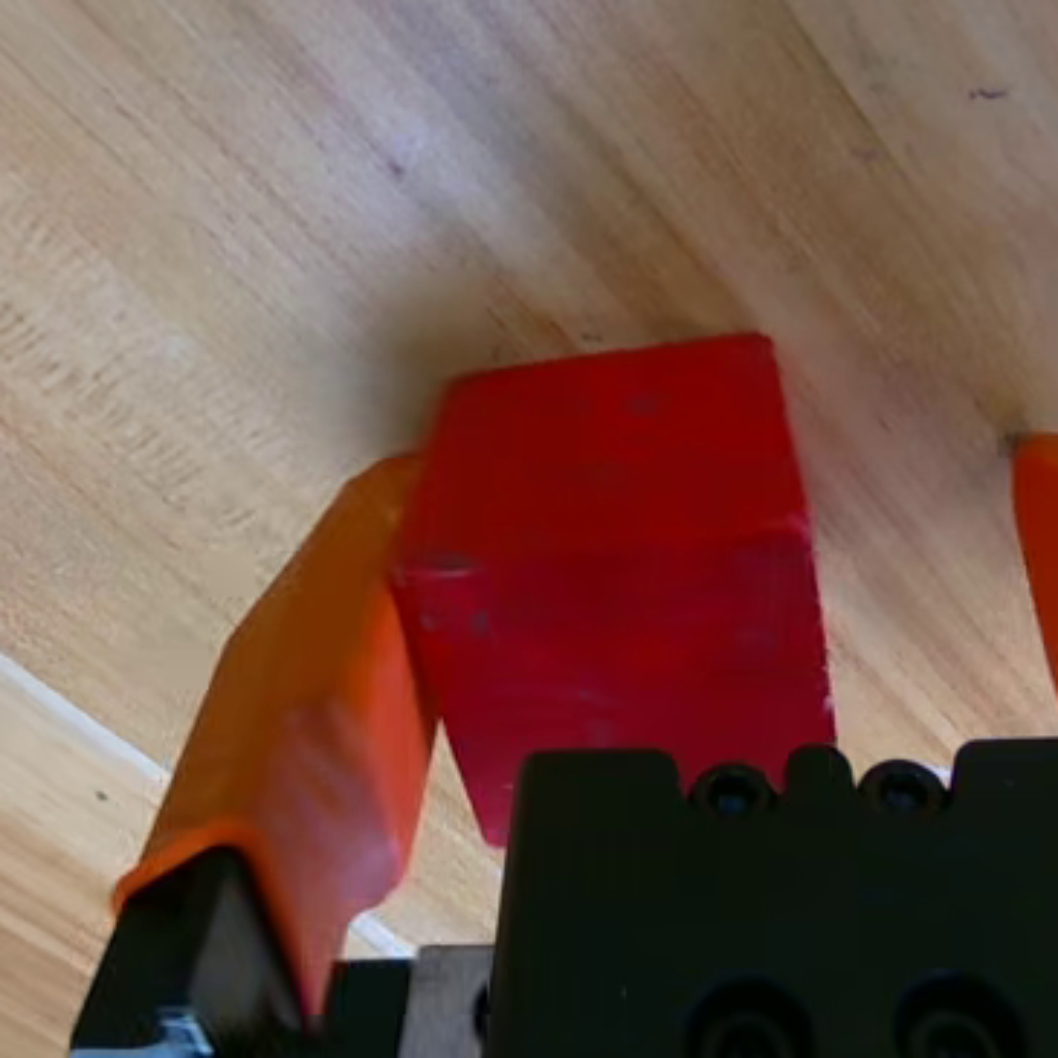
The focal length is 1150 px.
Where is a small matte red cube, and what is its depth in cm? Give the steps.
Location: (604, 563)
Endpoints: (405, 626), (811, 538)
Apparent span = √((811 - 405)² + (626 - 538)²) = 415 px
Physical span ≈ 4.2 cm
Depth = focal length · physical span / apparent span = 1150 · 4.2 / 415 = 11.6 cm
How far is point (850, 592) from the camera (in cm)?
16.0
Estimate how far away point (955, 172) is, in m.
0.130
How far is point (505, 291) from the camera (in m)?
0.136
